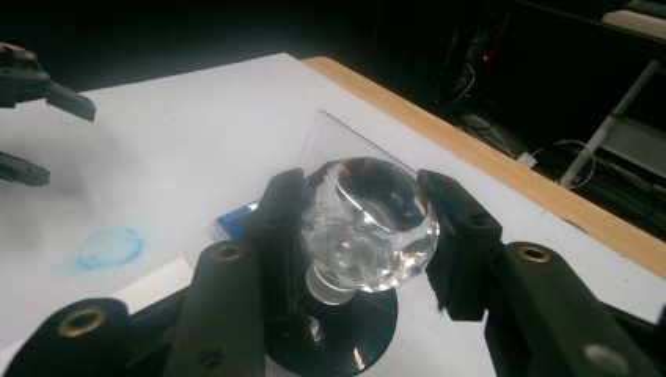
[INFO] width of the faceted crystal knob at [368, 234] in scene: 3.4 centimeters
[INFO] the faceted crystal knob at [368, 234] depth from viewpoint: 8.5 centimeters
